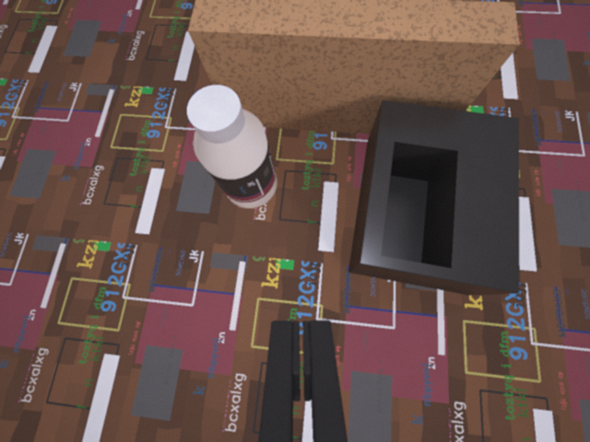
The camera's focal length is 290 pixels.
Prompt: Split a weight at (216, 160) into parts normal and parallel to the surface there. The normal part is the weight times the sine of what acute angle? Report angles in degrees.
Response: around 28 deg

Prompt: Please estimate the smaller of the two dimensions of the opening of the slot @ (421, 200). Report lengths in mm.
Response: around 44 millimeters

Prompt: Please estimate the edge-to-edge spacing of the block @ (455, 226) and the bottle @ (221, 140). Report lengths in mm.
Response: around 74 millimeters

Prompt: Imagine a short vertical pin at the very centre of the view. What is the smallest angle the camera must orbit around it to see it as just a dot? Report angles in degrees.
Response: around 16 deg

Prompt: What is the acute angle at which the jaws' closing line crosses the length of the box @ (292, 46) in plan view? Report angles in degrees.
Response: around 7 deg

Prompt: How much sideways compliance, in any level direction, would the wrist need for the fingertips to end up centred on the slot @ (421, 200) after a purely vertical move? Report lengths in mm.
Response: around 108 millimeters

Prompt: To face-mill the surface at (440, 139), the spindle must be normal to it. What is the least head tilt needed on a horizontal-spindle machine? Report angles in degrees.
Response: around 90 deg

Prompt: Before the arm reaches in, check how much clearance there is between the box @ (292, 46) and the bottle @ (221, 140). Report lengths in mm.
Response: around 33 millimeters

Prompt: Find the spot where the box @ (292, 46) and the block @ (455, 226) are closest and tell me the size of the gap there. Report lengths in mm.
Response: around 7 millimeters

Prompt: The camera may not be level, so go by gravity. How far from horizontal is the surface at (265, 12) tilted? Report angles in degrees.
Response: around 0 deg

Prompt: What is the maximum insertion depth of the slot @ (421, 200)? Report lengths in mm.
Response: around 54 millimeters

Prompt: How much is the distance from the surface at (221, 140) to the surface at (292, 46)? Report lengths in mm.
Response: around 79 millimeters

